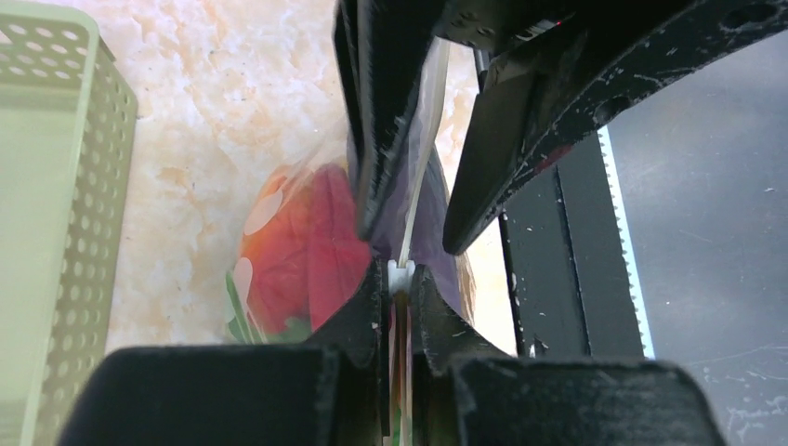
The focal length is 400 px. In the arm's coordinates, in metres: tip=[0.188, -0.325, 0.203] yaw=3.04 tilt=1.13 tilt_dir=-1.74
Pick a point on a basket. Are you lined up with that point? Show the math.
Basket: pixel (67, 97)
Going straight down, the gripper lands at: (367, 303)
Gap right in the image ≈ -0.241 m
Gap up in the image ≈ 0.155 m
Image right, in the arm's axes = (cos(yaw), sin(yaw)) = (cos(3.04), sin(3.04)) = (-0.995, 0.101)
Image up, in the arm's axes = (-sin(yaw), cos(yaw)) = (-0.101, -0.995)
Move = gap right · image right + gap up · image up = -0.241 · (-0.995, 0.101) + 0.155 · (-0.101, -0.995) = (0.224, -0.179) m
New position = tip + move = (0.188, -0.325) + (0.224, -0.179) = (0.412, -0.504) m
Length of the move = √(0.224² + (-0.179)²) = 0.287 m
Lined up (within 0.02 m)? 0.287 ≥ 0.02, so no
